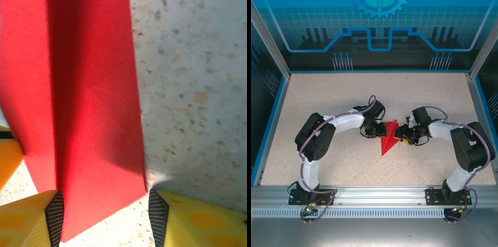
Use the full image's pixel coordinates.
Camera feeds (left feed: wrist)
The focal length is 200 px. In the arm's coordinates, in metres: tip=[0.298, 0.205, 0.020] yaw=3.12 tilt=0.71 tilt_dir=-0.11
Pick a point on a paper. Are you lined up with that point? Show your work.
Paper: pixel (87, 102)
Spot straight below the gripper: (123, 185)
Error right in the picture ~ -0.020 m
Error up in the picture ~ 0.041 m
Picture right, in the arm's axes = (cos(yaw), sin(yaw)) = (cos(3.12), sin(3.12)) = (-1.000, 0.022)
Picture up, in the arm's axes = (-sin(yaw), cos(yaw)) = (-0.022, -1.000)
Move = error right * picture right + error up * picture up = -0.020 * (-1.000, 0.022) + 0.041 * (-0.022, -1.000) = (0.019, -0.041) m
Goal = tip + move = (0.298, 0.205) + (0.019, -0.041) = (0.317, 0.164) m
Distance to move = sqrt(0.019**2 + (-0.041)**2) = 0.045 m
Lined up (within 0.02 m)? 0.045 >= 0.02, so no
